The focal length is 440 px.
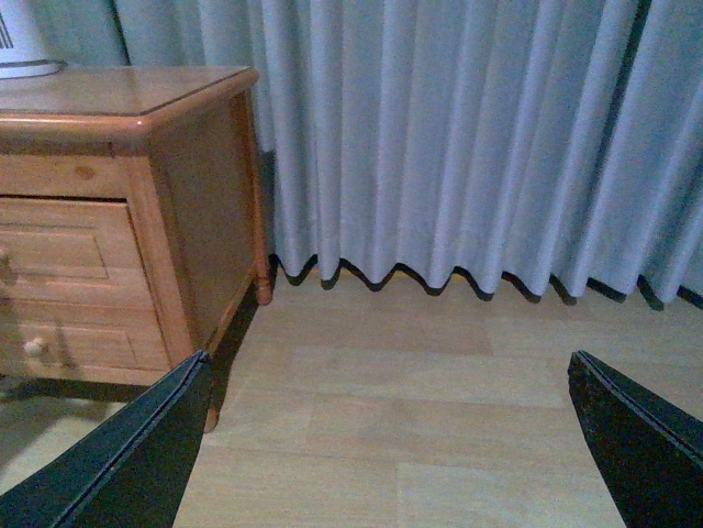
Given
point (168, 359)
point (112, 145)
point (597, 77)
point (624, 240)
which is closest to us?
point (112, 145)

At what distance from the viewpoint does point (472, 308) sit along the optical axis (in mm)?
1022

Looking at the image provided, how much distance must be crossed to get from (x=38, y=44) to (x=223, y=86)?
1.016ft

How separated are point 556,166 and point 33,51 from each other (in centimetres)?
94.6

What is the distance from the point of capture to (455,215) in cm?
95.6

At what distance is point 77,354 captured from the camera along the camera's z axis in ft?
2.048

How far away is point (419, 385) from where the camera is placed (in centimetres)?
81.4

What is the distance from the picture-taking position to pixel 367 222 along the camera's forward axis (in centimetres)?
100.5

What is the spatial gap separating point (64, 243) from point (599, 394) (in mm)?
600

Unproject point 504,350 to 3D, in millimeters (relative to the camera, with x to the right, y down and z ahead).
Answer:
(313, 166, 895)

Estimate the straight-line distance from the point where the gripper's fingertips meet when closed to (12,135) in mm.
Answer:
530

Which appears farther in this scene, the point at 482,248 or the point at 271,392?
the point at 482,248

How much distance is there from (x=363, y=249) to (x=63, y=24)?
0.748 meters

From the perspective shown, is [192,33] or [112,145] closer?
[112,145]

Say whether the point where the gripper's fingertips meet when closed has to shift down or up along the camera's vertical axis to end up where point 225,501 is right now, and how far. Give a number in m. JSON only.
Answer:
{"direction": "down", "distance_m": 0.308}

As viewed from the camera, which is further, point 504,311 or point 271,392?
point 504,311

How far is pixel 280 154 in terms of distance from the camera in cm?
91.8

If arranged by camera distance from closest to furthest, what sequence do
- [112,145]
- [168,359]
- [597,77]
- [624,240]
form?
[112,145] → [168,359] → [597,77] → [624,240]

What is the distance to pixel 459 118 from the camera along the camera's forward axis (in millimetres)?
843

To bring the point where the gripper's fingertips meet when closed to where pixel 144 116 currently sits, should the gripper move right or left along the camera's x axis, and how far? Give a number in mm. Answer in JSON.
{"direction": "left", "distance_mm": 224}

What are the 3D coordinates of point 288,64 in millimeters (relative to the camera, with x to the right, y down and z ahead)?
(-120, -388, 824)

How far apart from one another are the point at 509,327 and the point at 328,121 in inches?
22.95

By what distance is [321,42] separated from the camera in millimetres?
791

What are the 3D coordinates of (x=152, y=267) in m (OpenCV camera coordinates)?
(-0.246, -0.002, 0.537)

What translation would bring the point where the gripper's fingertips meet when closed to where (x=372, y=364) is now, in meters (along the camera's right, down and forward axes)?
(0.033, 0.164, 0.758)

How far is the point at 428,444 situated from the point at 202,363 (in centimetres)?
68.1

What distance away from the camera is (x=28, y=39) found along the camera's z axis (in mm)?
663
